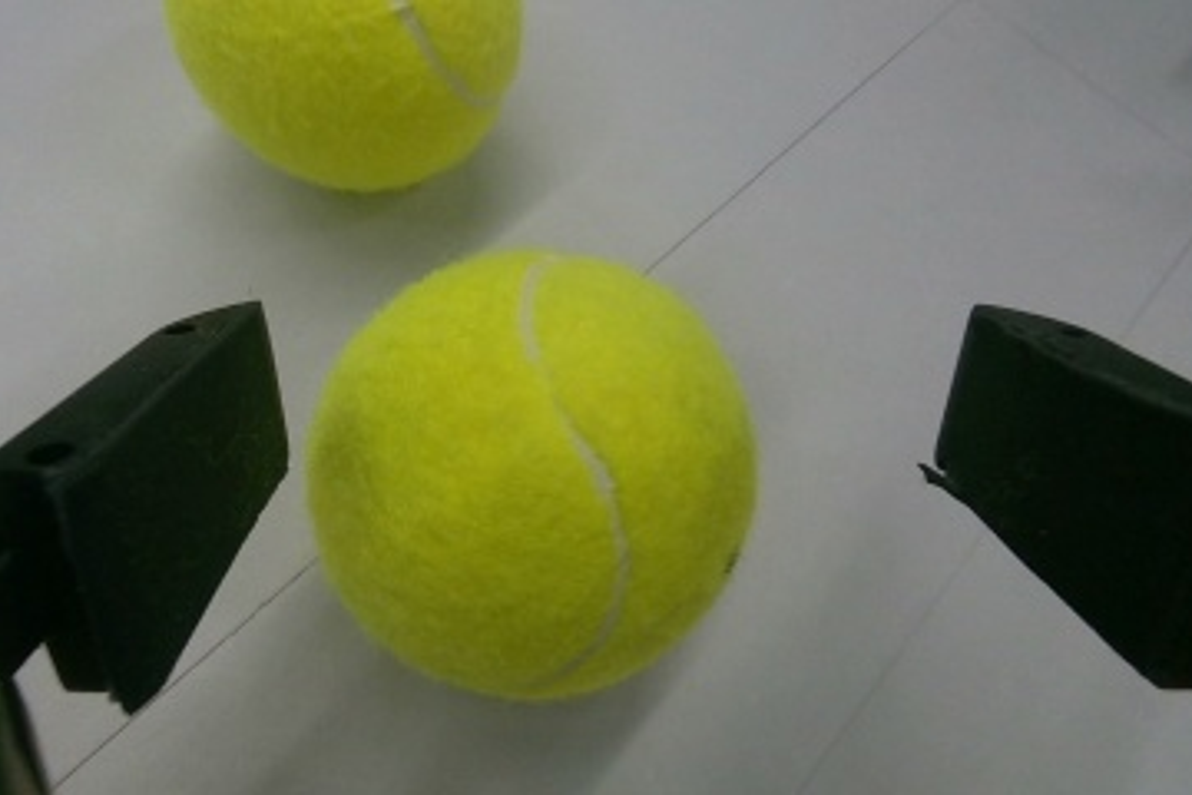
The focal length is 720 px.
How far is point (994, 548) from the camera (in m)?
0.152
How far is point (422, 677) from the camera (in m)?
0.127
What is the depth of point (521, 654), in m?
0.088
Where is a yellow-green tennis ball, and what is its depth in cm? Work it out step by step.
Pixel: (352, 87)
Edge pixels: (203, 96), (501, 96)
Size in the image = 501 - 203 = 298 px
Physical size ≈ 5.4 cm
Depth = focal length × physical size / size in the image = 720 × 5.4 / 298 = 13.0 cm
